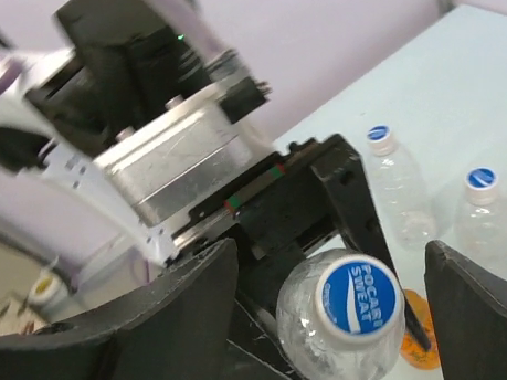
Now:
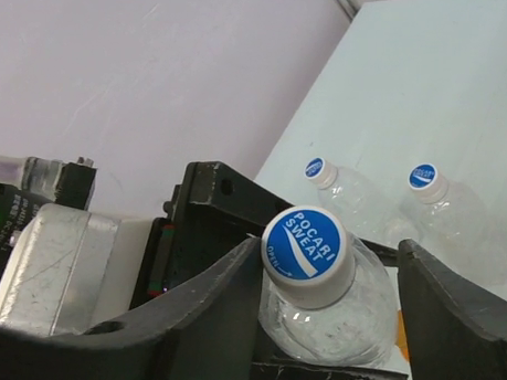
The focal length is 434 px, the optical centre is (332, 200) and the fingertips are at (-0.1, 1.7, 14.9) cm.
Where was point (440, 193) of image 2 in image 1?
[488, 200]
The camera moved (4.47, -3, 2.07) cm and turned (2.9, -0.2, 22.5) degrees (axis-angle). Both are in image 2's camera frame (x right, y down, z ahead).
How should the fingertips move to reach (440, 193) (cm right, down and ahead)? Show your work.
In image 1: (488, 200)
Lens distortion: small
With the camera's turn undone = (488, 200) rotated by (-2.9, 0.2, -22.5) degrees = (482, 161)
Disparity in x = 482 − 440 = 42 px
Pixels from centre = 482 − 332 = 150 px
Depth = (focal length × move right − pixels from centre × move ahead) / disparity = (434 × 4.47 − 150 × 2.07) / 42 = (1939.98 − 310.5) / 42 = 1629.48 / 42 = 38.8 cm
Right of the camera = (x − centre x) × depth / focal length = (440 − 332) × 38.8 / 434 = 9.7 cm
Down from the camera = (y − centre y) × depth / focal length = (193 − 200) × 38.8 / 434 = -0.6 cm
Offset = (right, down, depth) − fingertips = (9.7, -0.6, 38.8) − (-0.1, 1.7, 14.9) = (9.8, -2.3, 23.9) cm
Between the fingers? no
